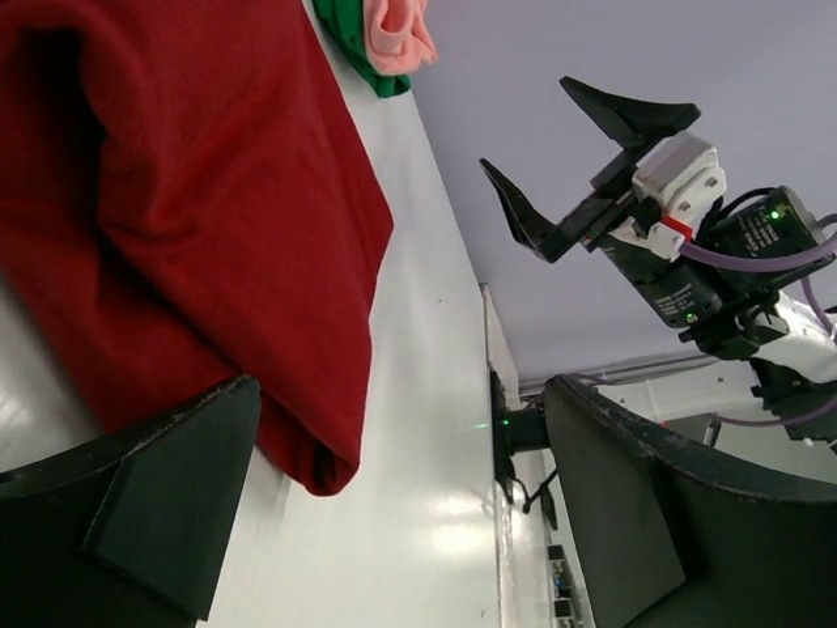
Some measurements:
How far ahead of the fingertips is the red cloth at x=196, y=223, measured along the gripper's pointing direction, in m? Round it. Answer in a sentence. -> Along the tool axis, the red cloth at x=196, y=223 sits beyond the tool tip by 0.03 m.
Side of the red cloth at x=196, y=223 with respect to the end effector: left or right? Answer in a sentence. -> From the hand's current position, the red cloth at x=196, y=223 is to the left.
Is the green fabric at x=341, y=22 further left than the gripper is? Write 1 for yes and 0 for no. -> 1
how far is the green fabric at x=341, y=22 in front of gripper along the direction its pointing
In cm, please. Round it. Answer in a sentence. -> Measured along the approach axis, the fingertips are short of the green fabric at x=341, y=22 by 32 cm.
